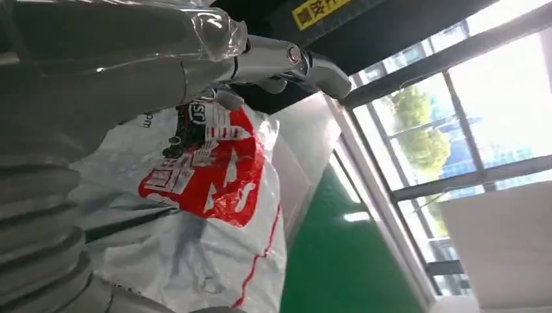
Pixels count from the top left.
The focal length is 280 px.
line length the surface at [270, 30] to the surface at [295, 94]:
7 centimetres
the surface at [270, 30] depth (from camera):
28 centimetres
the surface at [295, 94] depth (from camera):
30 centimetres
